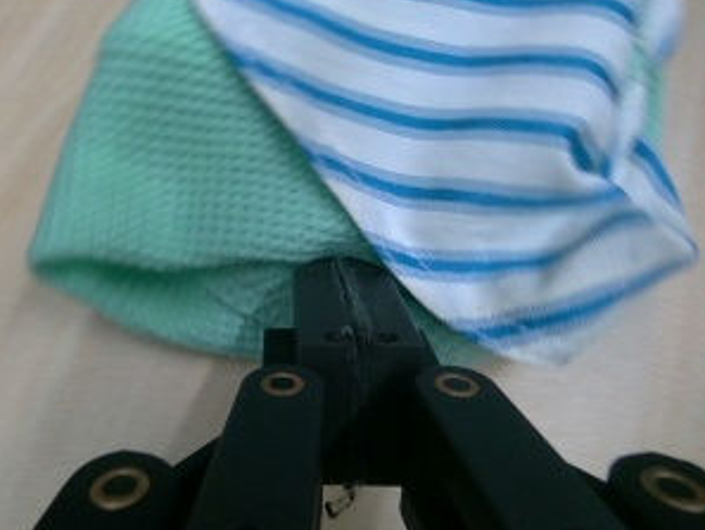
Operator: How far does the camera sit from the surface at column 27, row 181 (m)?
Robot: That's 0.119 meters.
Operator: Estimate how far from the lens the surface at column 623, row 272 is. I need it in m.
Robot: Close to 0.120 meters.
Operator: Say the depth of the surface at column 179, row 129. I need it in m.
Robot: The depth is 0.096 meters.
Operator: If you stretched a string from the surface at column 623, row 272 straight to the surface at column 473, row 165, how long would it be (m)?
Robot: About 0.047 meters.
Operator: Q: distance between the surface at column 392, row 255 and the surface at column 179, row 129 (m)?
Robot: 0.047 meters
